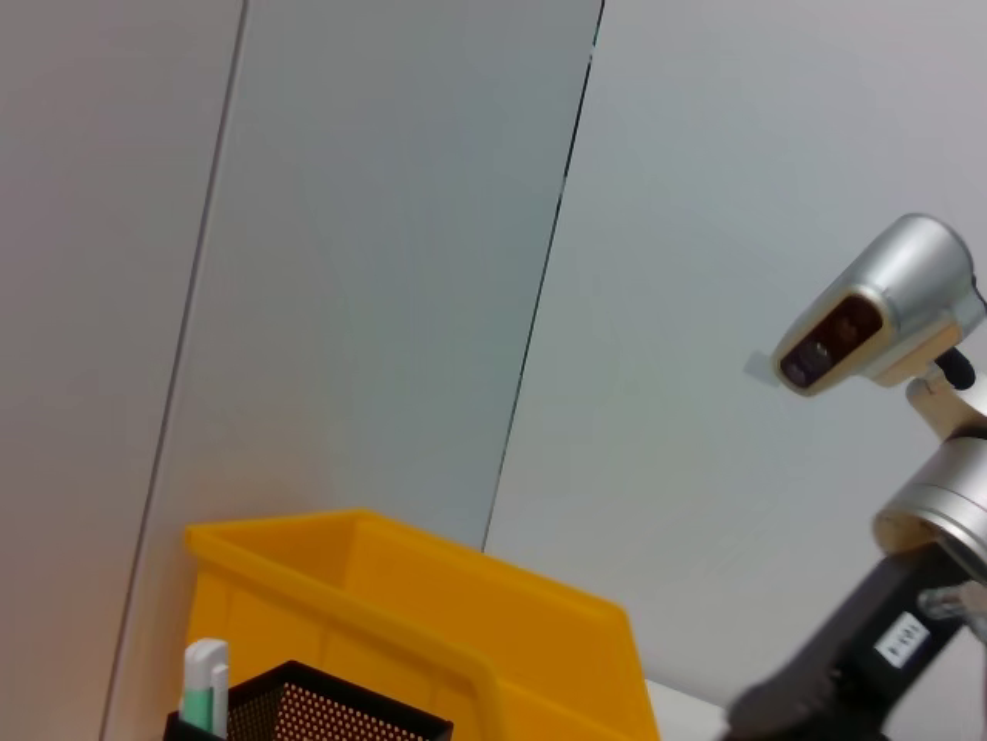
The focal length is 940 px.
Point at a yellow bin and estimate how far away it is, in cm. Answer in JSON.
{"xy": [412, 649], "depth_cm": 40.1}
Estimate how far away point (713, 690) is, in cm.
75.6
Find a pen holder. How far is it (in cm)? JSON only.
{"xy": [293, 703], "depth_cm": 36.3}
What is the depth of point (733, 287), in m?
0.75
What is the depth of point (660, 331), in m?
0.77
